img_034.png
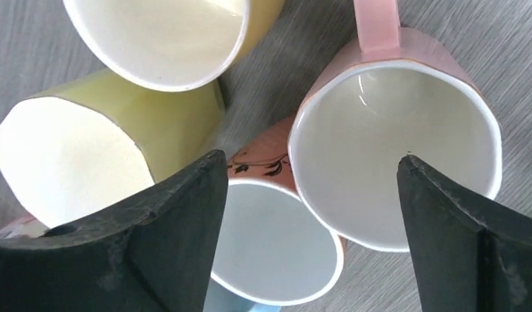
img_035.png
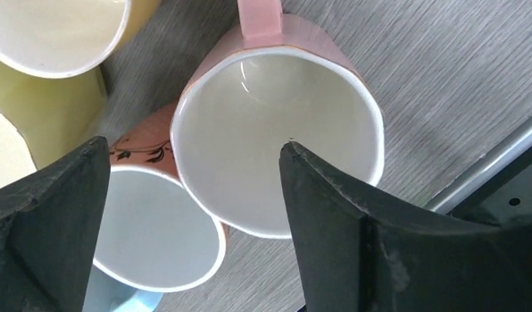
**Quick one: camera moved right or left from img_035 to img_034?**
left

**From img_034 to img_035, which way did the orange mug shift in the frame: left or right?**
left

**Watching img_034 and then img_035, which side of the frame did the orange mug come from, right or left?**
right

